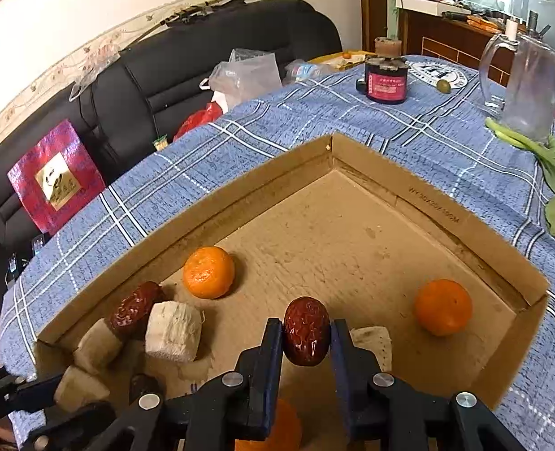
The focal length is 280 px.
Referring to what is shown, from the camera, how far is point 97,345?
14.1 cm

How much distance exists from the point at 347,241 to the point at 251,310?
0.081 m

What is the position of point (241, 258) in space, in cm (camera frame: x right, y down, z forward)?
(-2.6, 2.3, 19.4)

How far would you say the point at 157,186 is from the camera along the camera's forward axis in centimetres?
26.8

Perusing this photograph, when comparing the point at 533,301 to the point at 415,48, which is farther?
the point at 415,48

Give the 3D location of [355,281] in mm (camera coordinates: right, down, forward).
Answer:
(50, 35, 167)

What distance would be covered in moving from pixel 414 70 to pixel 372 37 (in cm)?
102.8

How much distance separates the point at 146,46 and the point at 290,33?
0.581 m

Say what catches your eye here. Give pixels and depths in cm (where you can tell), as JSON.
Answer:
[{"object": "dark jar", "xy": [386, 80], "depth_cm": 29.8}, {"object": "clear pitcher", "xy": [529, 89]}, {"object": "shallow cardboard tray", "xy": [505, 255], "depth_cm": 12.4}, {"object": "red jujube", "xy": [306, 336], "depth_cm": 10.7}, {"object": "black sofa", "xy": [173, 75], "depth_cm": 86.5}]

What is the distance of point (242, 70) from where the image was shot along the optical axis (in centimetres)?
65.1

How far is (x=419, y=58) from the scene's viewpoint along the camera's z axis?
1.434 ft

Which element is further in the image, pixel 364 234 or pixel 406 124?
pixel 406 124

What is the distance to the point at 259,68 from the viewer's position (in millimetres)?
682

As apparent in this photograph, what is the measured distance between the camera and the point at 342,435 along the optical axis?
10.9 centimetres

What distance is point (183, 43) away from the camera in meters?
0.832

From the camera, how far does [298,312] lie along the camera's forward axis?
0.383 ft

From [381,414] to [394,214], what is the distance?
0.163m

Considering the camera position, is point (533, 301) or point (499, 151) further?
point (499, 151)
